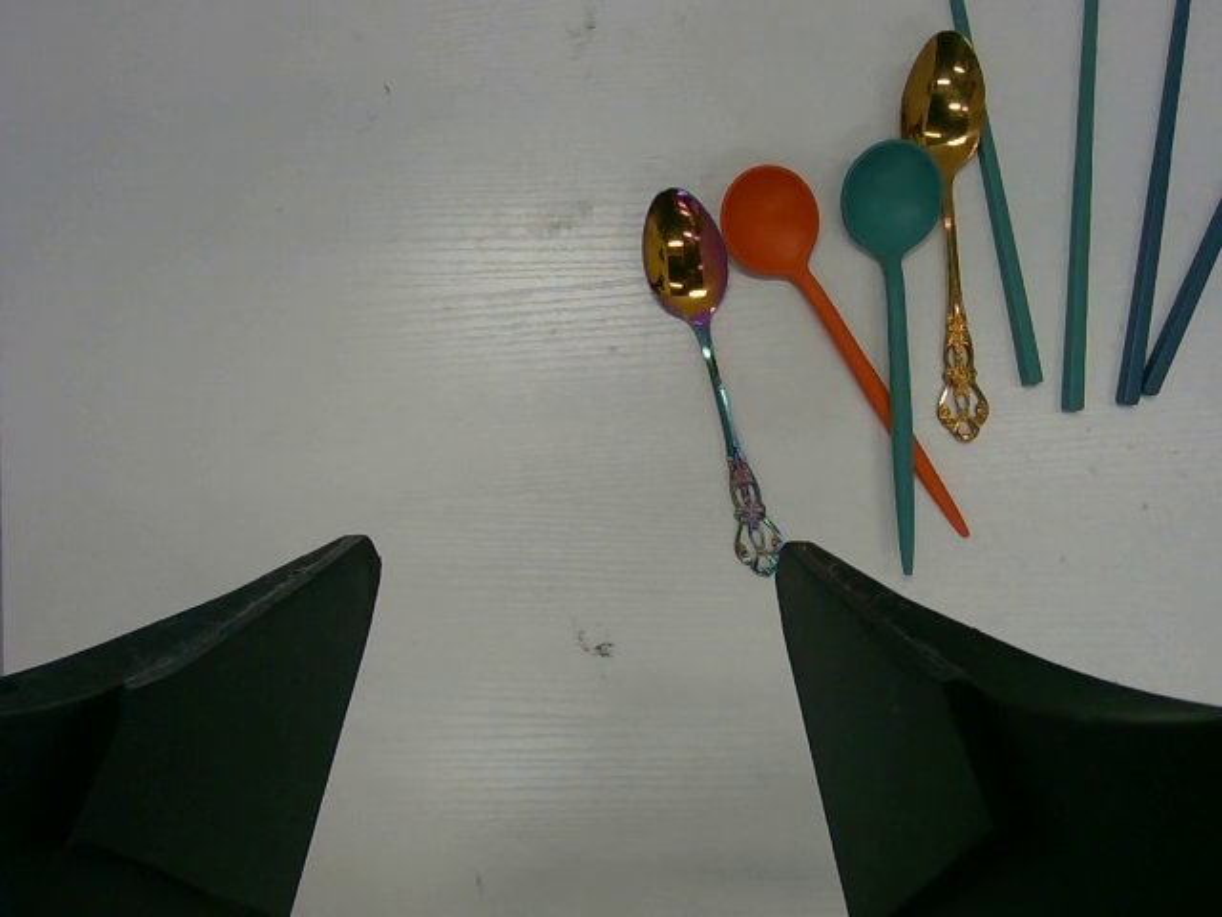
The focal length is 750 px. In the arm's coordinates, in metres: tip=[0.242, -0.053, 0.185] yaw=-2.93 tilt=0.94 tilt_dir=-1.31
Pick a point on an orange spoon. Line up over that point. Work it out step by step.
Orange spoon: pixel (770, 211)
Going straight down, the gripper lands at: (617, 532)
Offset right in the picture ≈ 0.063 m
Offset up in the picture ≈ 0.131 m
Picture right, in the arm's axes = (cos(yaw), sin(yaw)) = (cos(-2.93), sin(-2.93)) = (-0.978, -0.210)
Picture up, in the arm's axes = (-sin(yaw), cos(yaw)) = (0.210, -0.978)
Move = offset right * picture right + offset up * picture up = 0.063 * (-0.978, -0.210) + 0.131 * (0.210, -0.978) = (-0.034, -0.141) m
Goal = tip + move = (0.242, -0.053) + (-0.034, -0.141) = (0.208, -0.194) m
Distance to move = sqrt((-0.034)^2 + (-0.141)^2) = 0.145 m
Lined up before the move (within 0.02 m)? 0.145 >= 0.02, so no
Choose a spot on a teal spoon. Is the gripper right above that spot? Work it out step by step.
Teal spoon: pixel (892, 182)
Going straight down, the gripper lands at: (617, 532)
Offset right in the picture ≈ 0.112 m
Offset up in the picture ≈ 0.143 m
Picture right, in the arm's axes = (cos(yaw), sin(yaw)) = (cos(-2.93), sin(-2.93)) = (-0.978, -0.210)
Picture up, in the arm's axes = (-sin(yaw), cos(yaw)) = (0.210, -0.978)
Move = offset right * picture right + offset up * picture up = 0.112 * (-0.978, -0.210) + 0.143 * (0.210, -0.978) = (-0.080, -0.163) m
Goal = tip + move = (0.242, -0.053) + (-0.080, -0.163) = (0.162, -0.216) m
Distance to move = sqrt((-0.080)^2 + (-0.163)^2) = 0.182 m
Lined up (within 0.02 m)? 0.182 >= 0.02, so no
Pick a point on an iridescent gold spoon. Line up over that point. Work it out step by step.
Iridescent gold spoon: pixel (680, 247)
Going straight down, the gripper lands at: (617, 532)
Offset right in the picture ≈ 0.027 m
Offset up in the picture ≈ 0.115 m
Picture right, in the arm's axes = (cos(yaw), sin(yaw)) = (cos(-2.93), sin(-2.93)) = (-0.978, -0.210)
Picture up, in the arm's axes = (-sin(yaw), cos(yaw)) = (0.210, -0.978)
Move = offset right * picture right + offset up * picture up = 0.027 * (-0.978, -0.210) + 0.115 * (0.210, -0.978) = (-0.002, -0.118) m
Goal = tip + move = (0.242, -0.053) + (-0.002, -0.118) = (0.240, -0.171) m
Distance to move = sqrt((-0.002)^2 + (-0.118)^2) = 0.118 m
Lined up before the move (within 0.02 m)? 0.118 >= 0.02, so no
